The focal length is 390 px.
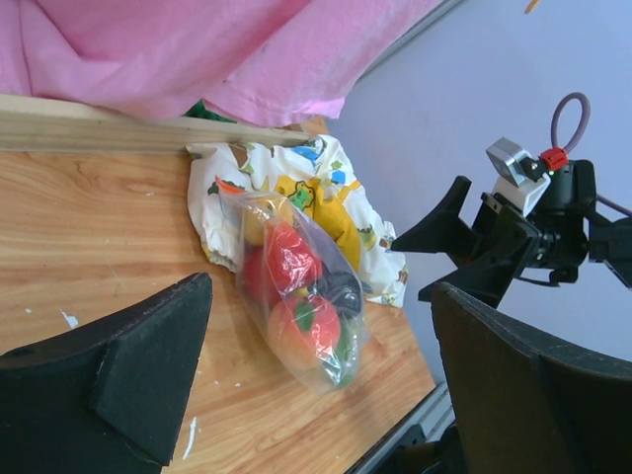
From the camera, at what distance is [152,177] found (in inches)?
16.53

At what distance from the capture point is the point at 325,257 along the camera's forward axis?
41.2 cm

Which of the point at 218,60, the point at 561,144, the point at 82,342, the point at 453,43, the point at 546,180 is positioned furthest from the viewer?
the point at 453,43

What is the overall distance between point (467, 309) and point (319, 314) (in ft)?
0.856

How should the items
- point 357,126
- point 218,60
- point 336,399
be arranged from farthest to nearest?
1. point 357,126
2. point 336,399
3. point 218,60

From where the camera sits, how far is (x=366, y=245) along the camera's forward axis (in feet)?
2.055

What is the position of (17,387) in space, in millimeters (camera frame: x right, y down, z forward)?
(-45, 22, 56)

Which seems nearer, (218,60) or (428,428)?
(218,60)

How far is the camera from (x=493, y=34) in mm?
785

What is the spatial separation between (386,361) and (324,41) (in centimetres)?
52.4

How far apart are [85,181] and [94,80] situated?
9.0cm

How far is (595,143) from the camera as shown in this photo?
27.11 inches

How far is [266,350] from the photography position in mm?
440

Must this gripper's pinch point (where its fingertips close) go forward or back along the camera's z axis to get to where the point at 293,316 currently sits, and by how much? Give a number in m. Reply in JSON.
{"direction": "forward", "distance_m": 0.208}

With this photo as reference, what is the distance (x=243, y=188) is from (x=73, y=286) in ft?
0.678

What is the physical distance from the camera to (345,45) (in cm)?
27.0

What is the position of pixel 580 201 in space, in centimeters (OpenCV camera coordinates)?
(28.3, -4.2, 41.8)

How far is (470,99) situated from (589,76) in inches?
8.16

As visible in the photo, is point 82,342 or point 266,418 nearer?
point 82,342

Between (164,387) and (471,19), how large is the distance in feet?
3.077

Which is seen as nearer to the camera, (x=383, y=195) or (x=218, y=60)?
(x=218, y=60)

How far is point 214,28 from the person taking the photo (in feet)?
0.933

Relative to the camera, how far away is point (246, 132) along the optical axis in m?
0.512

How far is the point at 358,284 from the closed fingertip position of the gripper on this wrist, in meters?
0.288

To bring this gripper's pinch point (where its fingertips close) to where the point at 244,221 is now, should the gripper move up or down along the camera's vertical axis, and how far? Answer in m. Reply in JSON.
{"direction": "up", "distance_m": 0.038}

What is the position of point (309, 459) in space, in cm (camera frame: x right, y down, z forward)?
(-1.4, 24.0, 41.9)

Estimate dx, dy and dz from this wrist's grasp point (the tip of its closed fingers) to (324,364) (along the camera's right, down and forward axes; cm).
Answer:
(0.3, 9.2, 19.3)
